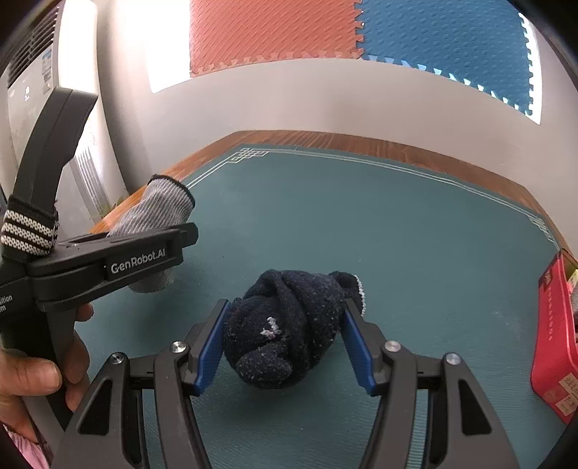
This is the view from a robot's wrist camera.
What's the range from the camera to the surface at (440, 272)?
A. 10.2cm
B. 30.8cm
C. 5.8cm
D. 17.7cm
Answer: D. 17.7cm
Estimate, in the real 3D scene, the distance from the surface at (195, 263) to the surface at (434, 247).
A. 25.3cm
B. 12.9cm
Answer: A. 25.3cm
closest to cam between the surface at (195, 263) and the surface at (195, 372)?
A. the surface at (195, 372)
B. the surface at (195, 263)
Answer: A. the surface at (195, 372)
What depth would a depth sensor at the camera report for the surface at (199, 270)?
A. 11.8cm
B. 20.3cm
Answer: B. 20.3cm
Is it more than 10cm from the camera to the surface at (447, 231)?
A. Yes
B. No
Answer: A. Yes
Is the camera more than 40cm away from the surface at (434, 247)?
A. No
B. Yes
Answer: A. No
